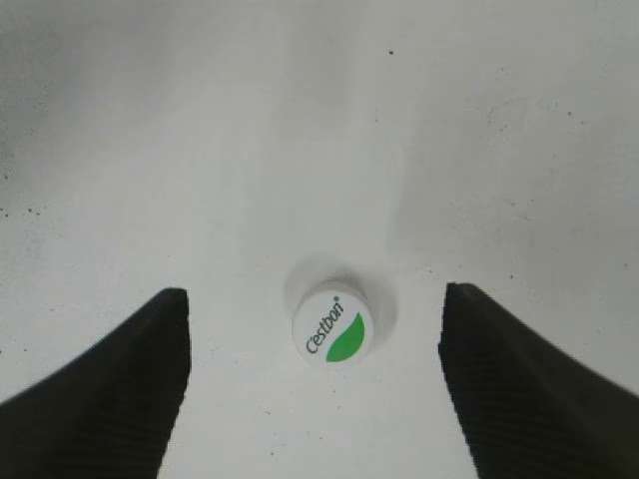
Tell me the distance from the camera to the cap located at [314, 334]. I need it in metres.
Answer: 0.176
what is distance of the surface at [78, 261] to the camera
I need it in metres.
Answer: 0.194
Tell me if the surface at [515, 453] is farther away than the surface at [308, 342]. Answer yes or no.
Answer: No
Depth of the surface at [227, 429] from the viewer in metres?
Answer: 0.197
